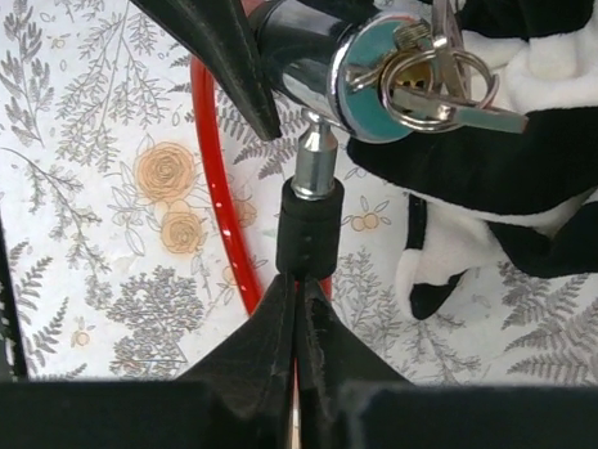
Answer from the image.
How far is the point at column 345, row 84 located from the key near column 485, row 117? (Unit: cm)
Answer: 2.5 cm.
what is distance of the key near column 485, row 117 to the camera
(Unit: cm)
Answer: 9.4 cm.
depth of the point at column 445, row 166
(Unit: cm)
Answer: 29.4 cm.
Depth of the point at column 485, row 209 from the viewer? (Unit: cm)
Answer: 28.0 cm.
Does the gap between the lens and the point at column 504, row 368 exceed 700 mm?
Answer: No.
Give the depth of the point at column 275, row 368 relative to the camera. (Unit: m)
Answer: 0.085 m.
